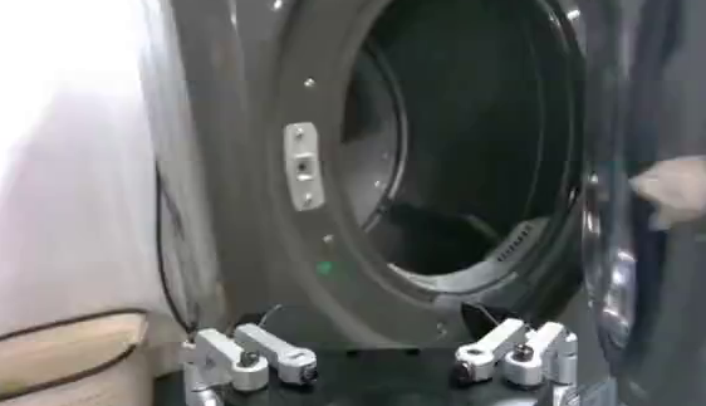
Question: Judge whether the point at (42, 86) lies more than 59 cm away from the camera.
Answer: Yes

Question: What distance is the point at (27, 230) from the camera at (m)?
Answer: 1.044

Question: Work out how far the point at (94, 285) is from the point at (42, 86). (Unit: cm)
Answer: 52.7

